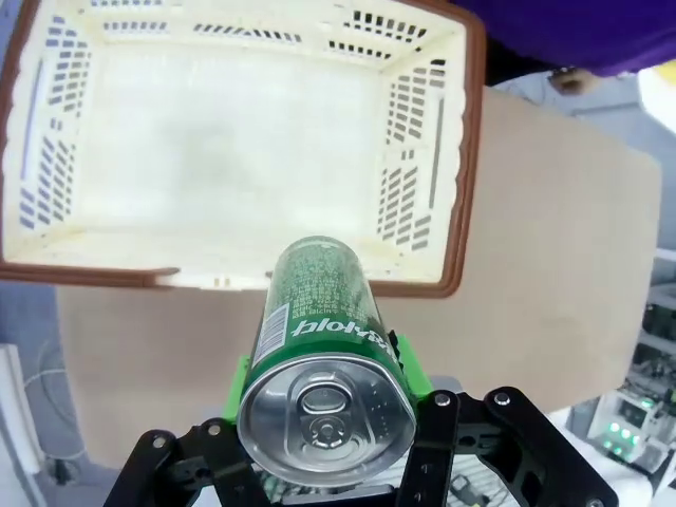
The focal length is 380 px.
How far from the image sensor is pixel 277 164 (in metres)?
0.445

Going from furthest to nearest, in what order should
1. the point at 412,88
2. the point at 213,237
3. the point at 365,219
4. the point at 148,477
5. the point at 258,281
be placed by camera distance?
the point at 365,219
the point at 213,237
the point at 412,88
the point at 258,281
the point at 148,477

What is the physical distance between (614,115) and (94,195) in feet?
7.960

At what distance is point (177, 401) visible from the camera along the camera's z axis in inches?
18.25

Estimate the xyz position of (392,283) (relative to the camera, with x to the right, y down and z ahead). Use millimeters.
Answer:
(40, 17, 296)

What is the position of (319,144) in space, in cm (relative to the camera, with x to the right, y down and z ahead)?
(-2.6, -14.4, 45.5)

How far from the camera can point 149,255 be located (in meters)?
0.296

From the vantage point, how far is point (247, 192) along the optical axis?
0.441m

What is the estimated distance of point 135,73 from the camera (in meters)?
0.373

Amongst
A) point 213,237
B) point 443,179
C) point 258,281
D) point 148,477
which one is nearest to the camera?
point 148,477

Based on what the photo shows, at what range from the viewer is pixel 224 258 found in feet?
1.056

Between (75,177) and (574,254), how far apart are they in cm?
79.9

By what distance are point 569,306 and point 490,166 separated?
34.0 cm

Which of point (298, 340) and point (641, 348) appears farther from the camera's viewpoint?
point (641, 348)

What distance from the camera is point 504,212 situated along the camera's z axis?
1.846 feet

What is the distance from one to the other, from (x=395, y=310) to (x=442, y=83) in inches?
12.39

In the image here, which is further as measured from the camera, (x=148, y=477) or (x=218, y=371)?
(x=218, y=371)

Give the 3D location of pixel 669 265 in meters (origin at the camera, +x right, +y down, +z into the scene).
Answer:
(2.408, 0.031, 2.057)

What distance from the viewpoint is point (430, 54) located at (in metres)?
0.346

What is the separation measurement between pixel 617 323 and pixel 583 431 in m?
2.273

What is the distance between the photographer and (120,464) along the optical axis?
1.476ft

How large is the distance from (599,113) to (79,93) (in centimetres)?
226.8

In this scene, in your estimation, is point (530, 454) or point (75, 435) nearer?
point (530, 454)
